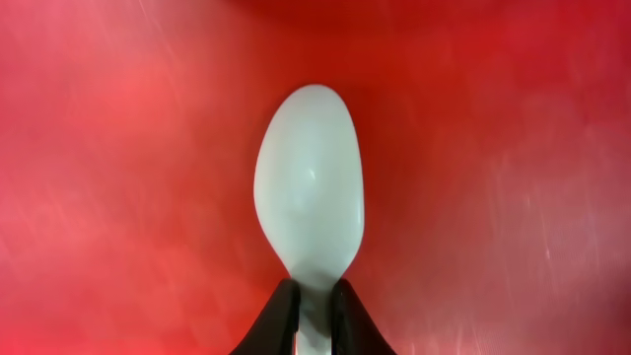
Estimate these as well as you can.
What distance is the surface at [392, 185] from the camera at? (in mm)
approx. 91 mm
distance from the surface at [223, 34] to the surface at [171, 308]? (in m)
approx. 0.087 m
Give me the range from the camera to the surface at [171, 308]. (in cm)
approx. 10.5 cm
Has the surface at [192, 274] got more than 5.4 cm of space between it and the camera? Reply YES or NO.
YES
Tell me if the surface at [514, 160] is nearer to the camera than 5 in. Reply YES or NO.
YES
